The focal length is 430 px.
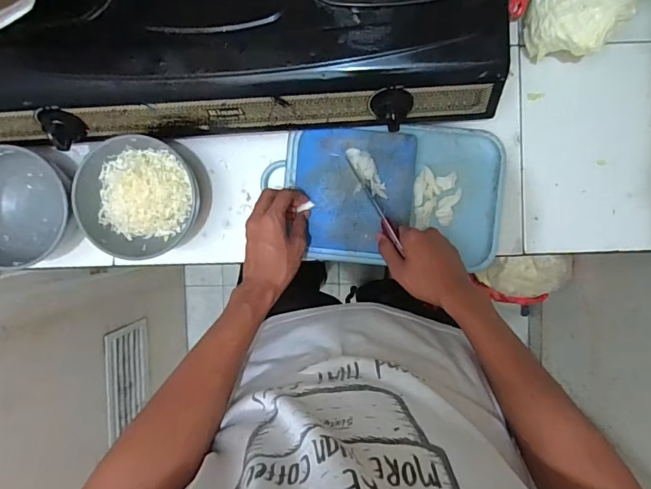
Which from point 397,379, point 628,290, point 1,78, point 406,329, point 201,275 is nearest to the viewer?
point 397,379

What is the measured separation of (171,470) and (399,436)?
0.180 m

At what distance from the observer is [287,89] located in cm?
52.7

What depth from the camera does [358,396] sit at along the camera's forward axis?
381 millimetres

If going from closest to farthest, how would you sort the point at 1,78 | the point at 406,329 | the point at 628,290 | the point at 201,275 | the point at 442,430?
1. the point at 442,430
2. the point at 406,329
3. the point at 1,78
4. the point at 628,290
5. the point at 201,275

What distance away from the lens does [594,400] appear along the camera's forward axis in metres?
1.008

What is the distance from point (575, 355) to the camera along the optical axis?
1.074 m

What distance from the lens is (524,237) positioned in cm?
60.5

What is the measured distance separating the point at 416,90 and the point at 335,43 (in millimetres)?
112

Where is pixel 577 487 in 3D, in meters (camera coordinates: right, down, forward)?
(0.202, 0.194, 0.338)

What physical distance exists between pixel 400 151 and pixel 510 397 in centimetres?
33.8

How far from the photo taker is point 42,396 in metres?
0.951

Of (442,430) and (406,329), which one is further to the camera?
(406,329)

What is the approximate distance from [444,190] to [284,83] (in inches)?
10.27

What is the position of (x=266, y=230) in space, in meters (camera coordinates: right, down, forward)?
(-0.069, -0.019, 0.529)

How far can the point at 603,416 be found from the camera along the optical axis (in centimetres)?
98.0

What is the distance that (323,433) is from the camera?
324 millimetres

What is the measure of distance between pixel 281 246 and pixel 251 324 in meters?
0.099

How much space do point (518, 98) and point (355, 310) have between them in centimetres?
38.7

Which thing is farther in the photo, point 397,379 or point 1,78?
point 1,78

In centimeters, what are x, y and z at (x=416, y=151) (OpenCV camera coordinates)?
(13.2, -13.5, 60.7)

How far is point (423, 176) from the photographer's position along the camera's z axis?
0.599 metres
